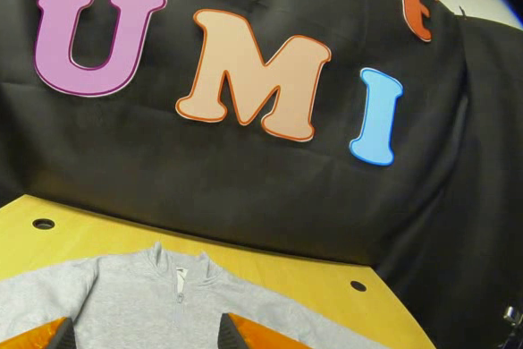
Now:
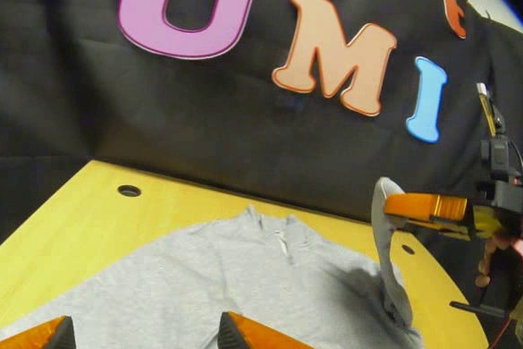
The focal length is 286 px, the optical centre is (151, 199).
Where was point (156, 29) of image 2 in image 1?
[63, 68]
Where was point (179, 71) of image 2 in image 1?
[86, 108]
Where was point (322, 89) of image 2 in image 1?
[236, 116]
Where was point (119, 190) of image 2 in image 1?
[34, 222]
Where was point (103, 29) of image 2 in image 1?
[21, 71]
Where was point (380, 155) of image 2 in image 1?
[318, 183]
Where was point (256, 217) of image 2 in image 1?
[155, 254]
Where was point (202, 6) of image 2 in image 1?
[104, 41]
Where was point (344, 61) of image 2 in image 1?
[262, 82]
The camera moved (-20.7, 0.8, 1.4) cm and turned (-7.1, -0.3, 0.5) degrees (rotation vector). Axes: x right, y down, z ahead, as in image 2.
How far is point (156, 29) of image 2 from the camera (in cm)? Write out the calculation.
Same point in image 1: (63, 68)
Lens distortion: too large to triangulate
Depth by eye ~ 51.6 cm
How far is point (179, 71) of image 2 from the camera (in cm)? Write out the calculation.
Same point in image 1: (86, 108)
Lens distortion: too large to triangulate
Depth by eye ~ 56.5 cm
